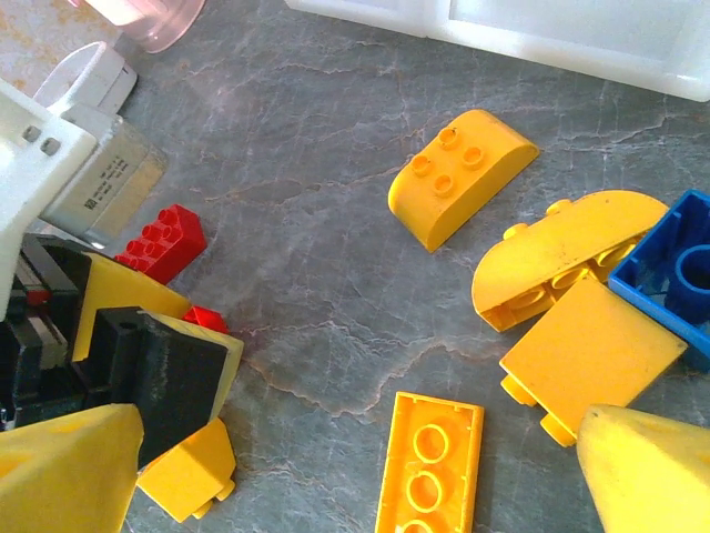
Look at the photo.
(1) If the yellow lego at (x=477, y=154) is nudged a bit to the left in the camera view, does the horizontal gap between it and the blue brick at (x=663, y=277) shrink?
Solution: No
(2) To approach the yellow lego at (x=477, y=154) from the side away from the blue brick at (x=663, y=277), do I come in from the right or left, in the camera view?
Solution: Left
